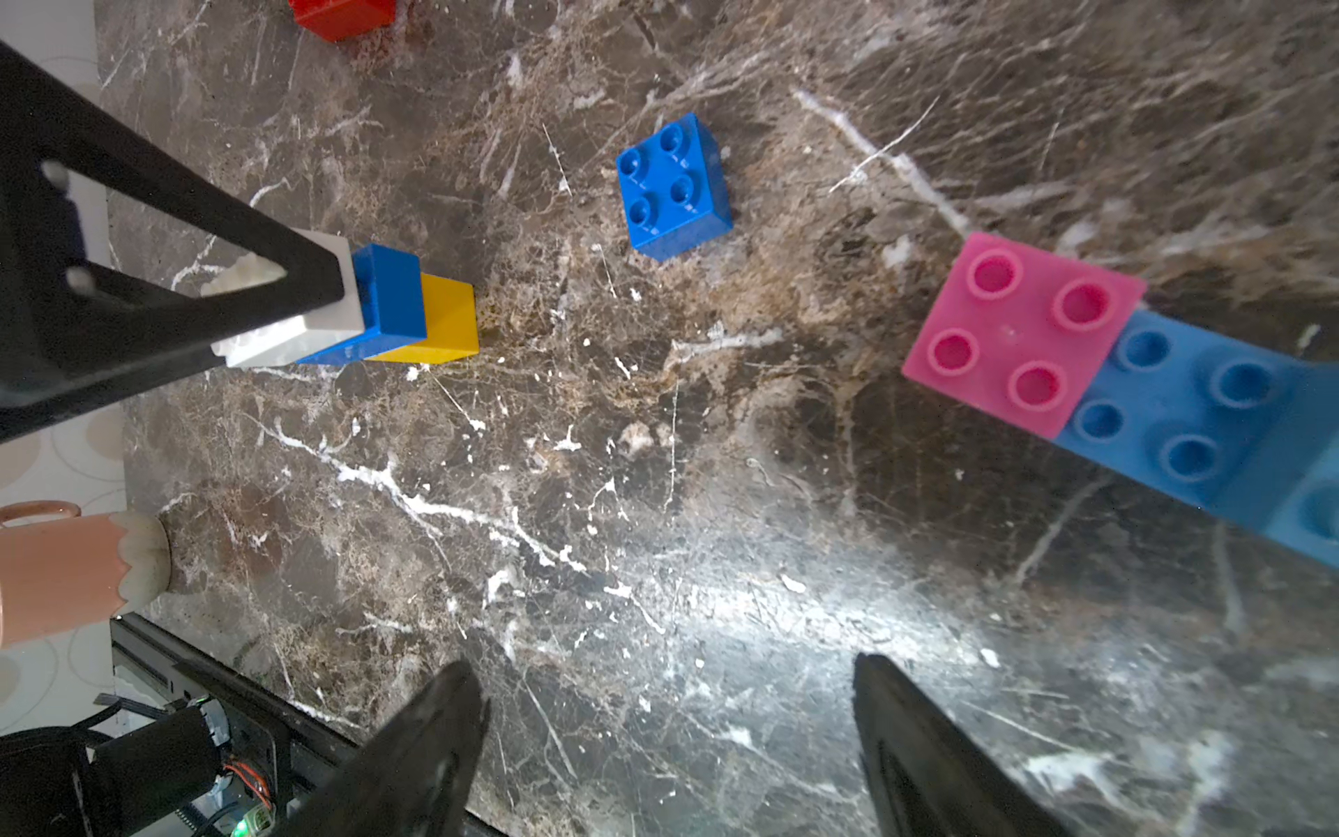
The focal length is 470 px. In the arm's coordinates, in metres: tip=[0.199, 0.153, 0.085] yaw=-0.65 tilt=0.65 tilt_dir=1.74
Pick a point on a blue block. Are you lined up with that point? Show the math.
Blue block: pixel (390, 305)
Spot straight below the gripper: (779, 566)
Gap right in the picture ≈ -0.131 m
Gap up in the picture ≈ 0.086 m
Picture right, in the arm's axes = (cos(yaw), sin(yaw)) = (cos(-0.65), sin(-0.65)) = (0.796, -0.605)
Picture up, in the arm's axes = (-sin(yaw), cos(yaw)) = (0.605, 0.796)
Move = gap right * picture right + gap up * picture up = -0.131 * (0.796, -0.605) + 0.086 * (0.605, 0.796) = (-0.052, 0.148) m
Target = tip + move = (0.199, 0.153) + (-0.052, 0.148) = (0.147, 0.301) m
Length of the move = sqrt((-0.052)^2 + 0.148^2) = 0.157 m
Lined up (within 0.02 m)? 0.157 >= 0.02, so no
